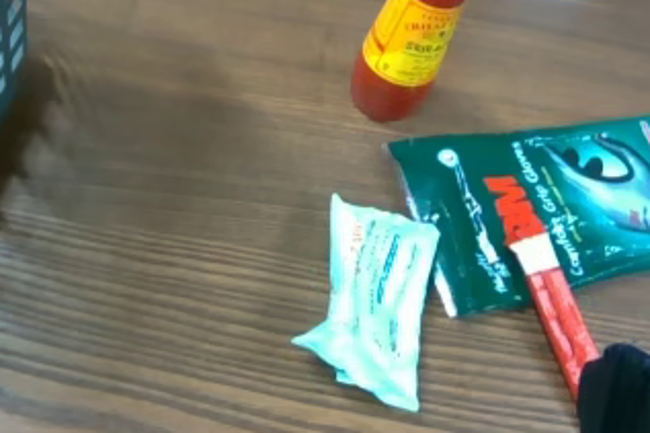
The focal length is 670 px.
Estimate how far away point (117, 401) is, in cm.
37.6
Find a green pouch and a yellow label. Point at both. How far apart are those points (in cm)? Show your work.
Green pouch: at (646, 206), depth: about 50.6 cm
Yellow label: at (409, 37), depth: about 46.2 cm
Gap in the image plane: about 22.6 cm
Depth gap = 50.6 - 46.2 = 4.4 cm
Distance = sqrt(gap in the image plane^2 + depth gap^2) = sqrt(22.6^2 + 4.4^2) = 23.0 cm
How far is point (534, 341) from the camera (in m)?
0.442
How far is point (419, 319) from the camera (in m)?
0.414
